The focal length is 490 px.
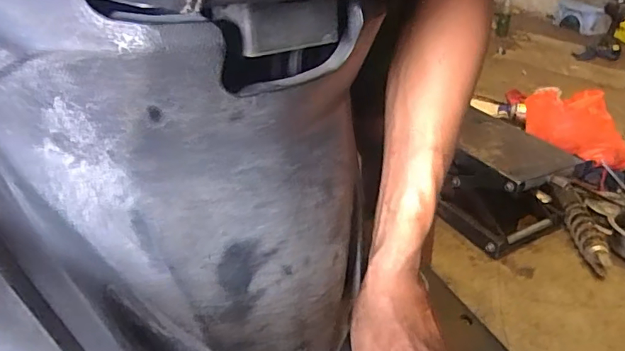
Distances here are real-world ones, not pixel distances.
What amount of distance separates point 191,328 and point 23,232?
9.6cm

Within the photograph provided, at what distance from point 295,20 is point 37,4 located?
0.10 meters

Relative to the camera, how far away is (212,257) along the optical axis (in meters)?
0.28

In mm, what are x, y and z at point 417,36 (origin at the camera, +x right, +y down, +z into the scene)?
(80, -106, 365)

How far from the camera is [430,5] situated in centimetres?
35.7

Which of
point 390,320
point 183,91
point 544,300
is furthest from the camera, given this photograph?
point 544,300

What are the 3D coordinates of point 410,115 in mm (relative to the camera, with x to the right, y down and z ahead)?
(75, -46, 369)

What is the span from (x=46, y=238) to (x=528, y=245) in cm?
95.1

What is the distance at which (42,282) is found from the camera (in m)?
0.28

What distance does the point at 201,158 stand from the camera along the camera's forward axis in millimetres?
251

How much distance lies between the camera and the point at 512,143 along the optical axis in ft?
3.65

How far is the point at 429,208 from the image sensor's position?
0.36 metres

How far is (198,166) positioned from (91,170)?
46 mm

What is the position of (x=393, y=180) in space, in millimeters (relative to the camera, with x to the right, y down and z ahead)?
(62, 4, 375)

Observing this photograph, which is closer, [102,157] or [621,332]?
[102,157]

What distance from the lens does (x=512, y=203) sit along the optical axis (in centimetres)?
111.1

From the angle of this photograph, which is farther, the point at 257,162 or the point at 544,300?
the point at 544,300

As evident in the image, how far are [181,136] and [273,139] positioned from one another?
50 millimetres

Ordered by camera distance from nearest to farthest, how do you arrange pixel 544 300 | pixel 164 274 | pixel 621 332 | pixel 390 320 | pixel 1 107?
pixel 1 107 → pixel 164 274 → pixel 390 320 → pixel 621 332 → pixel 544 300

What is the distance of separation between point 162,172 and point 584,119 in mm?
1348

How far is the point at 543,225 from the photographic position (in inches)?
41.50

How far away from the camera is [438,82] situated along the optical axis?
0.36 m

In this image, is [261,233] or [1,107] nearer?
[1,107]
